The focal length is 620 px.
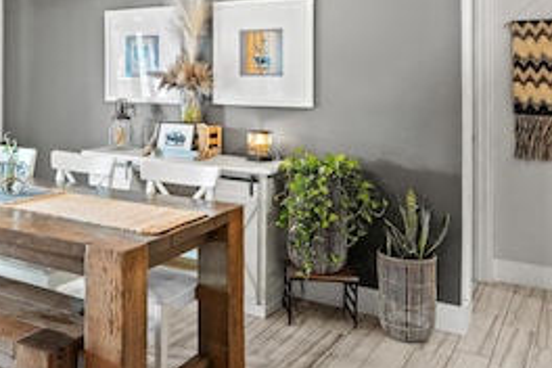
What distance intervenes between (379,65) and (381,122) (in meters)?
0.31

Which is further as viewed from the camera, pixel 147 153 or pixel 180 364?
pixel 147 153

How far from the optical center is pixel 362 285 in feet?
12.4

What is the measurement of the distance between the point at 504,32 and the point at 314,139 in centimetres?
142

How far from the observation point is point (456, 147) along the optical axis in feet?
11.4

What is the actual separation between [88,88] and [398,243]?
237 centimetres

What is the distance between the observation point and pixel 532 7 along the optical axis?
13.4 ft

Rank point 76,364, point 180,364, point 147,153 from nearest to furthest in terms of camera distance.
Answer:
point 76,364
point 180,364
point 147,153

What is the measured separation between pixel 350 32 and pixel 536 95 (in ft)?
4.14

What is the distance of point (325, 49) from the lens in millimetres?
3699

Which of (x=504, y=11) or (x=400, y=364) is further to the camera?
(x=504, y=11)

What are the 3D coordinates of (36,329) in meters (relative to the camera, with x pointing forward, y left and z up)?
(2.11, 0.83, -0.51)

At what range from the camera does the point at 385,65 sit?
3.57 m

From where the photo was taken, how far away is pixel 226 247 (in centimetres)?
258

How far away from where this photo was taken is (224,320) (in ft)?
8.75

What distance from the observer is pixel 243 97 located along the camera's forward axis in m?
3.90

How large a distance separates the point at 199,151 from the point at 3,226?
1.77 meters

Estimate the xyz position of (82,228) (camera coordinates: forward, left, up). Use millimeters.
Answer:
(2163, 690, -164)

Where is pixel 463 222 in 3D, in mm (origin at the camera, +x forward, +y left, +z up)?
(3534, -912, -169)

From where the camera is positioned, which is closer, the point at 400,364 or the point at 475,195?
the point at 400,364

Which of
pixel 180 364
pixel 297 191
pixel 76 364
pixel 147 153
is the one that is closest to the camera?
pixel 76 364

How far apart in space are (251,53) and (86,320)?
7.44 feet

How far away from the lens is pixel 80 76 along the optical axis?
4.39 metres
